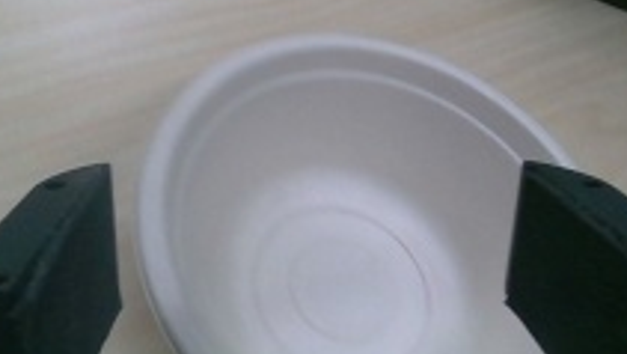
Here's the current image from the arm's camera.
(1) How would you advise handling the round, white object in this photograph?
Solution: It should be grasped gently by its rim to avoid deforming it.
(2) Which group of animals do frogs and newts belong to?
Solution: Frogs and newts are amphibians.
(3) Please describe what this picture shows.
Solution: The picture shows an empty, round, white bowl on a pale, wood-grained surface, with a dark gripper finger visible at each side.
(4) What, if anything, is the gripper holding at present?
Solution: Nothing appears to be held.
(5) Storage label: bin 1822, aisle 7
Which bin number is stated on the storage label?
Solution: Bin 1822
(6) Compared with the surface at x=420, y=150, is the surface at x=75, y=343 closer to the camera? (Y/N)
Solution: Y
